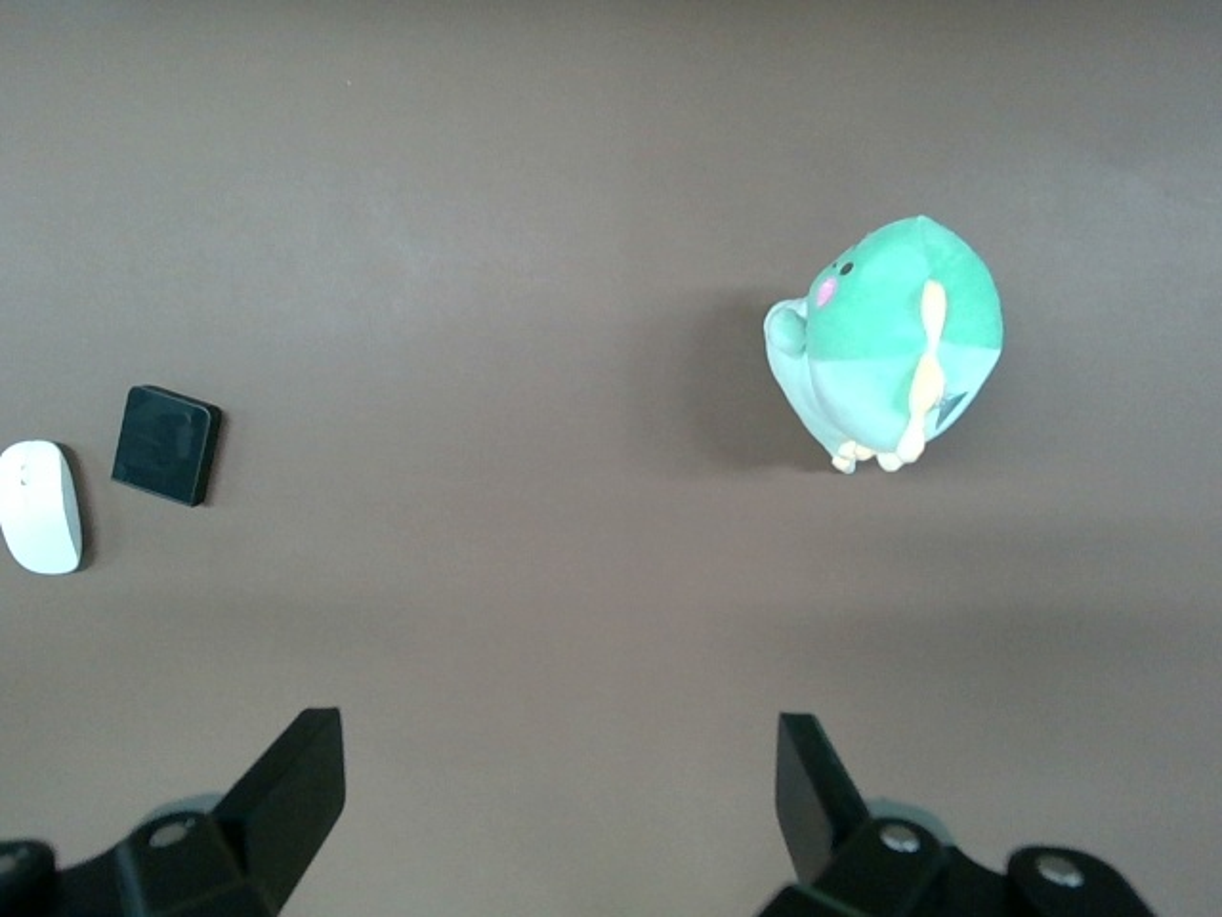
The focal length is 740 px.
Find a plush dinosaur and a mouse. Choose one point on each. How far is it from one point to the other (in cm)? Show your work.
Plush dinosaur: at (894, 341), depth ~ 38.1 cm
Mouse: at (39, 507), depth ~ 60.2 cm
Offset in the image plane ~ 62.7 cm
Depth offset = 60.2 - 38.1 = 22.1 cm
Distance = sqrt(offset in the image plane**2 + depth offset**2) = sqrt(62.7**2 + 22.1**2) = 66.5 cm
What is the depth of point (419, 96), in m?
0.558
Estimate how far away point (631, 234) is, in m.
0.558
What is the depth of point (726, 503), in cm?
57.8
